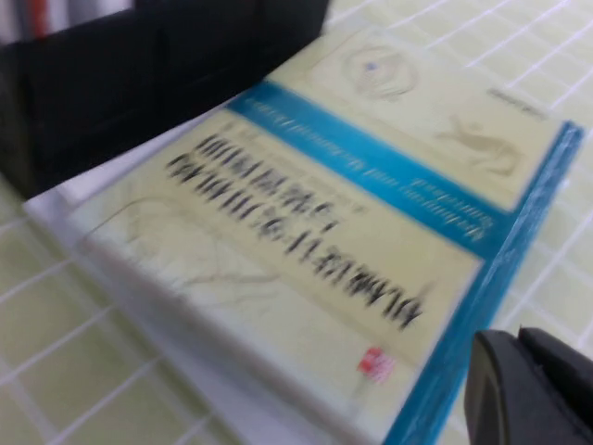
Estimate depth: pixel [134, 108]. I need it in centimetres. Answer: 34.1 cm
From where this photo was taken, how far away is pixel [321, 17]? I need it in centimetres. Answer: 42.6 cm
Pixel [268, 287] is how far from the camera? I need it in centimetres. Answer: 26.1 cm
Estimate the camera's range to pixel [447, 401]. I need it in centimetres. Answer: 24.7 cm
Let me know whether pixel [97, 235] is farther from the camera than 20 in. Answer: nope
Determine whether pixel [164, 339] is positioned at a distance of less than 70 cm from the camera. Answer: yep
